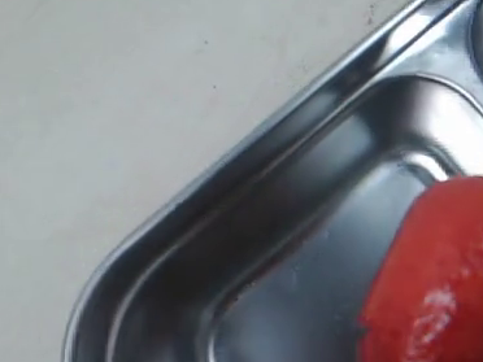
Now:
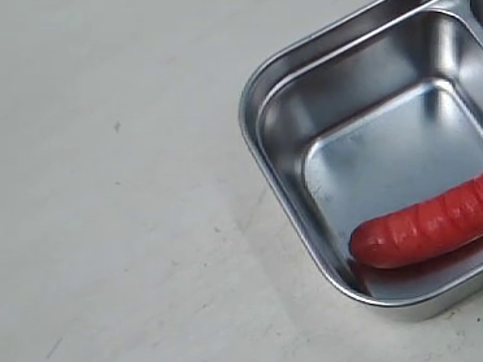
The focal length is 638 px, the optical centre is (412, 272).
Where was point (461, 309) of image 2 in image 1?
out of view
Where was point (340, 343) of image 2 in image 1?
out of view
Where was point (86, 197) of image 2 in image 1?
out of view
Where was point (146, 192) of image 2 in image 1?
out of view
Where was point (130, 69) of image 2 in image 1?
out of view
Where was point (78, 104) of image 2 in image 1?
out of view
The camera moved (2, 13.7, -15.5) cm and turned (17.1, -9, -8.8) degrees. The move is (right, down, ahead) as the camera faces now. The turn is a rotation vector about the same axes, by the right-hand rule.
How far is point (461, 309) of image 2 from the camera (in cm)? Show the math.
Match in image 1: out of view, so can't triangulate
Estimated depth ≈ 32.2 cm
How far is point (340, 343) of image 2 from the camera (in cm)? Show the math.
Match in image 1: out of view, so can't triangulate
Estimated depth ≈ 32.0 cm
